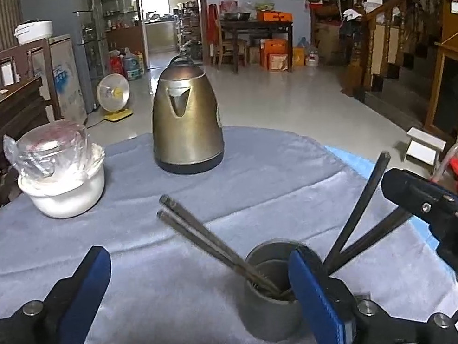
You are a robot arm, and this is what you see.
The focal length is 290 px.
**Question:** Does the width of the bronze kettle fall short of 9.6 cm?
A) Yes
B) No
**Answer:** B) No

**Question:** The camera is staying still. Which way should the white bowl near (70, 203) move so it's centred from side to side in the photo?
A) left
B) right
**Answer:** B) right

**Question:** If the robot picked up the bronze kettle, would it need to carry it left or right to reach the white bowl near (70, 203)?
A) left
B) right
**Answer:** A) left

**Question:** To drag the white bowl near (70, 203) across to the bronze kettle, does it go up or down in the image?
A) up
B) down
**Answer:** A) up

